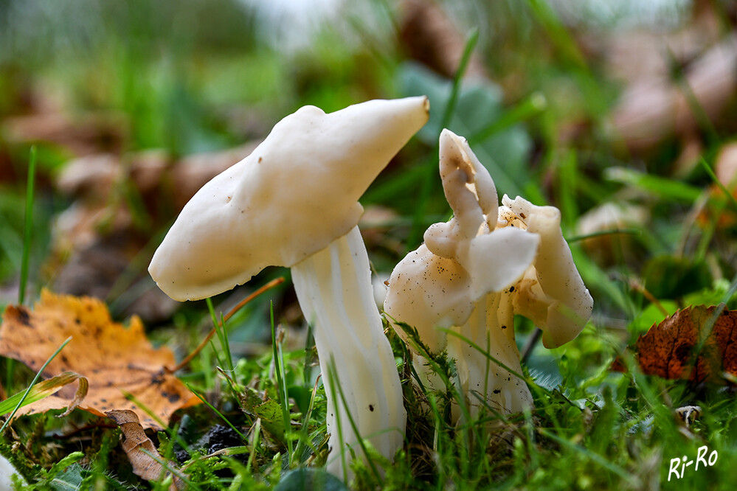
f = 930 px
The second white mushroom located at 486,282 measures 4.2 centimetres across.
The width across the mushroom stem located at 351,350 works out to 1.5 centimetres.
The longest visible dimension of the second white mushroom located at 486,282 is 6.0 centimetres.
The camera's distance to the second white mushroom located at 486,282 comes out to 19.1 centimetres.
Relative to the camera, the white mushroom located at 314,248 sits at a depth of 18.5 centimetres.
